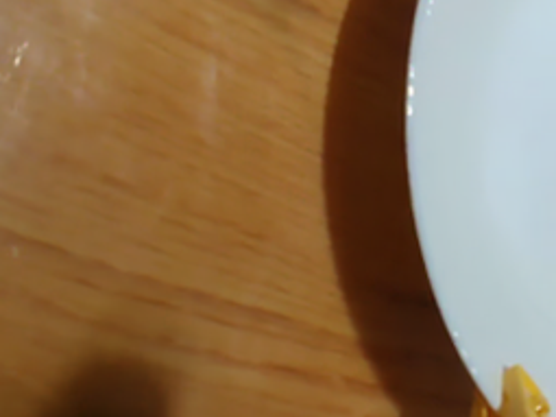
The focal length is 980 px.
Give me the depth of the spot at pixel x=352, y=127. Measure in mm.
I'd estimate 250 millimeters.
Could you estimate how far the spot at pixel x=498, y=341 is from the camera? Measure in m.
It's 0.237 meters away.
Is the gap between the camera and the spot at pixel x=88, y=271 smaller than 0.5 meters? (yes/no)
yes
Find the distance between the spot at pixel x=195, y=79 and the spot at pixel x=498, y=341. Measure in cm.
Looks like 9.6 centimeters.
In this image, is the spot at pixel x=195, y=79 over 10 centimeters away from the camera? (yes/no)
yes
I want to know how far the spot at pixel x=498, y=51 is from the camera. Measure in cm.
It's roughly 25.4 centimeters from the lens.
